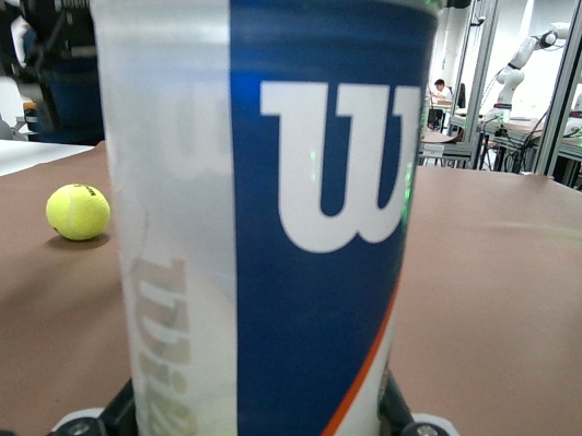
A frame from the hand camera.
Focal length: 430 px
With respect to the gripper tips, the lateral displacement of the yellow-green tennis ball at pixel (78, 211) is 9.2 inches left.
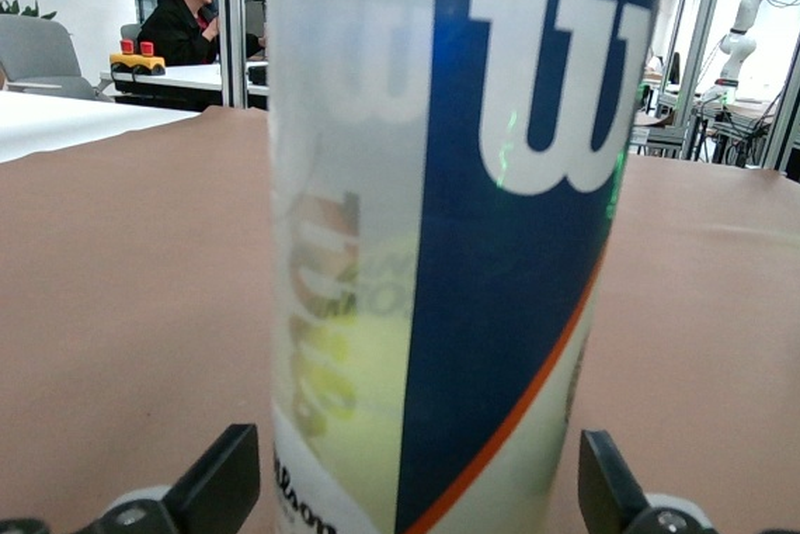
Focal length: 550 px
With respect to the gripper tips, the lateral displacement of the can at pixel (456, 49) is 0.4 inches right.
